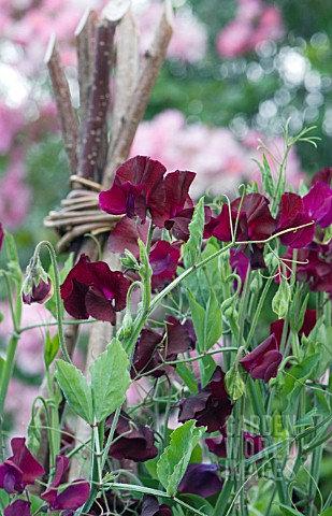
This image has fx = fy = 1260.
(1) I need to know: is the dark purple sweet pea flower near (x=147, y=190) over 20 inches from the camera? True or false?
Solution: True.
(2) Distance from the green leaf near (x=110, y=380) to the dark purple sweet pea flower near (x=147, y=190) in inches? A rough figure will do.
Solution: 5 inches.
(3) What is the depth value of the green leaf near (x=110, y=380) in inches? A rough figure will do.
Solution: 28 inches.
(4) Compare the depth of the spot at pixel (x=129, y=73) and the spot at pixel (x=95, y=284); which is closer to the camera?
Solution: The spot at pixel (x=95, y=284).
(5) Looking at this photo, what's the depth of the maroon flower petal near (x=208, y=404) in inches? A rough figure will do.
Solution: 32 inches.
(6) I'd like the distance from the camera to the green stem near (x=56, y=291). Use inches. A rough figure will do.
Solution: 29 inches.
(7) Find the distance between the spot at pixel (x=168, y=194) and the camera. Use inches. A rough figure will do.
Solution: 31 inches.
